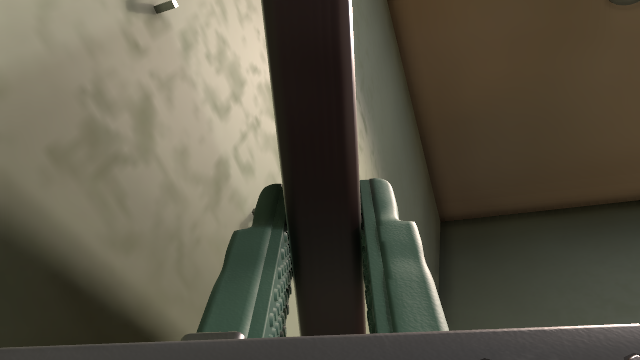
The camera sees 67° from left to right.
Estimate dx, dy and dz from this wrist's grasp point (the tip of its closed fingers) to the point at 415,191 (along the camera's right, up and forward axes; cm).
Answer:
(19.0, -1.4, 80.8)

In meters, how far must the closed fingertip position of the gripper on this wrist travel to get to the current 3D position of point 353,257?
0.031

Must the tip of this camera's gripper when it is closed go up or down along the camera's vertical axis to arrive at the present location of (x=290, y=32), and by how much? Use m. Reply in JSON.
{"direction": "up", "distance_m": 0.043}

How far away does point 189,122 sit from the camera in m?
0.282

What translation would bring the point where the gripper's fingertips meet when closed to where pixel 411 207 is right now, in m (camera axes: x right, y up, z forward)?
(0.169, -0.042, 0.742)

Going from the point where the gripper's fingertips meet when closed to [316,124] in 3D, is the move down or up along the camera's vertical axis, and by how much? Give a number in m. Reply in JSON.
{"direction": "up", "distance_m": 0.023}

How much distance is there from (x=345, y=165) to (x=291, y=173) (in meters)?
0.014

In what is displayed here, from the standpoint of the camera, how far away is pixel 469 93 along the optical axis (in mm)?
1051

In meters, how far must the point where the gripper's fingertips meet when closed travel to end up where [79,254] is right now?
0.109

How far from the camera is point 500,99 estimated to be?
41.06 inches

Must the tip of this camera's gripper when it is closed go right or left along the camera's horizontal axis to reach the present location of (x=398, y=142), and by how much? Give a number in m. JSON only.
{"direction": "right", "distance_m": 0.140}

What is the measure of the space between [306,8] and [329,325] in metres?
0.091

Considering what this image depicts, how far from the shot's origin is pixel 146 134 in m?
0.246

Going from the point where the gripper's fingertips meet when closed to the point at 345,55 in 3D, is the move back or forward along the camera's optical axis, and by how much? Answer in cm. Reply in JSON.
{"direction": "back", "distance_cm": 5.0}

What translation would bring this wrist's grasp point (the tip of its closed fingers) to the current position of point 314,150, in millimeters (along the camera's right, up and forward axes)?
(-4, 17, -41)

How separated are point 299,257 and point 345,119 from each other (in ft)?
0.140

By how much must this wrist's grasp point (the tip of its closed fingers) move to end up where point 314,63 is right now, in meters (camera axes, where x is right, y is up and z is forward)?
(-0.004, 0.037, -0.050)

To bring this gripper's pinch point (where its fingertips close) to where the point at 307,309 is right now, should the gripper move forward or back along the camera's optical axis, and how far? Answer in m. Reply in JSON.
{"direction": "back", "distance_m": 0.020}

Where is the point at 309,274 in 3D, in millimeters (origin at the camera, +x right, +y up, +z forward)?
(-3, -27, 139)

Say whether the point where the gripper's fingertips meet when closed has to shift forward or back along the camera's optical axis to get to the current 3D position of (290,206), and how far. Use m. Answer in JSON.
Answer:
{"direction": "back", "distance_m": 0.033}
